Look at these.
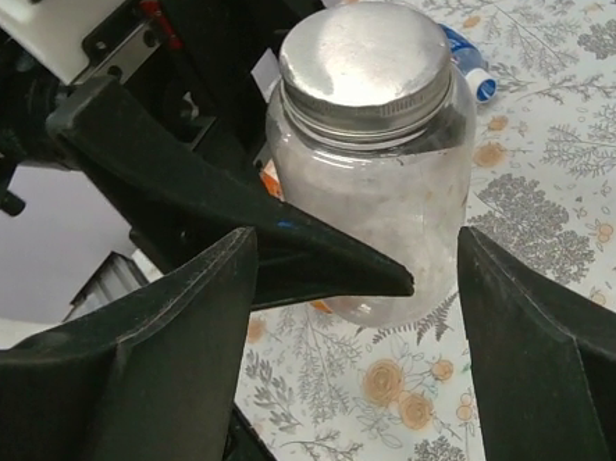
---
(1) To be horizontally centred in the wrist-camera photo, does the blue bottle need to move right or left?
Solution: left
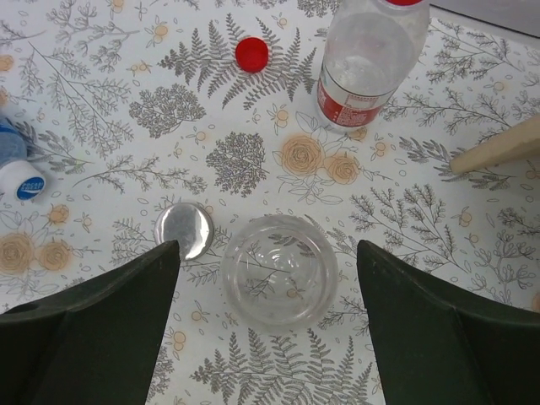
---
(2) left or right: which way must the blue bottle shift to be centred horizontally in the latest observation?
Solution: right
